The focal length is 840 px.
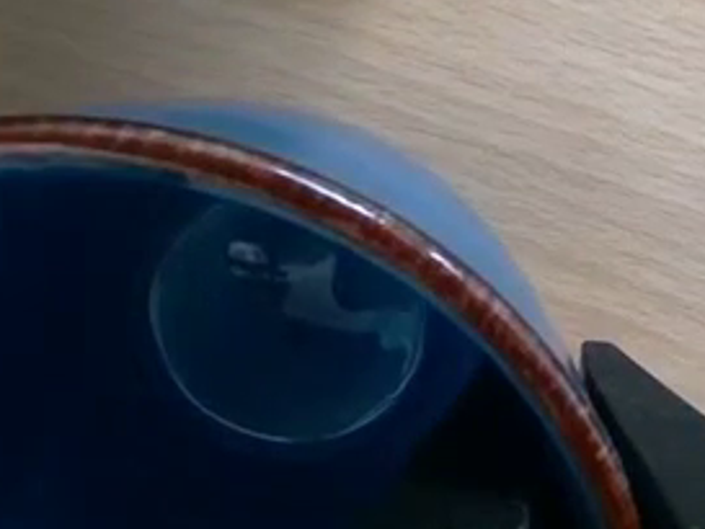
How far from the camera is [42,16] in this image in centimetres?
17.2

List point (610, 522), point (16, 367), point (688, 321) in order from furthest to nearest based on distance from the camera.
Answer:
point (688, 321), point (16, 367), point (610, 522)

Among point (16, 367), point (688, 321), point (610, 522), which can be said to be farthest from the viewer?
point (688, 321)

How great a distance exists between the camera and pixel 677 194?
15.6 centimetres

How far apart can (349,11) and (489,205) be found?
0.046 m

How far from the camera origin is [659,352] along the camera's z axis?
160 mm

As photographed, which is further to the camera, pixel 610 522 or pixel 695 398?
pixel 695 398

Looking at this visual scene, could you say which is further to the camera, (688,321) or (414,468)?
(688,321)

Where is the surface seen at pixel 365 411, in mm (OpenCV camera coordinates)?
(3, 25, 143)

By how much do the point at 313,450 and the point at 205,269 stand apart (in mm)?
35

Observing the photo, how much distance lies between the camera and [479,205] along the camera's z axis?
0.534ft

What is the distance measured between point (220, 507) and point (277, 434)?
0.016 metres

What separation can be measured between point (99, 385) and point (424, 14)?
89mm

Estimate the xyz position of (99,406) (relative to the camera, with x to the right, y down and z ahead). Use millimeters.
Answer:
(-39, 22, 139)

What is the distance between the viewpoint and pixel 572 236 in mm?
160

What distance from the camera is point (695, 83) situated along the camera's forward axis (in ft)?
0.504

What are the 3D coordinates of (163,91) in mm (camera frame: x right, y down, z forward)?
(-36, -34, 170)

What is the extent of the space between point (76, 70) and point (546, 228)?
0.097 meters

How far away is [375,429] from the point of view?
142 mm

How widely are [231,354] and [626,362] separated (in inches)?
2.81

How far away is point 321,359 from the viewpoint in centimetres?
14.4

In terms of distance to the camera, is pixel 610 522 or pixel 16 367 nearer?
pixel 610 522

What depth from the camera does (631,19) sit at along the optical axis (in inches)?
6.08
